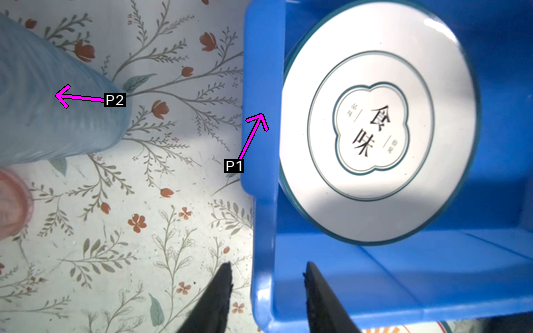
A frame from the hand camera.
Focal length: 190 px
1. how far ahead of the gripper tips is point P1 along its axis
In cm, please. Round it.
3 centimeters.
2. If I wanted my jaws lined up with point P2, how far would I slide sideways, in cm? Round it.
11 centimeters to the left.
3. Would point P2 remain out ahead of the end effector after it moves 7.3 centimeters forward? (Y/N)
N.
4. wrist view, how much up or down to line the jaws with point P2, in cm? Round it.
7 centimeters up.
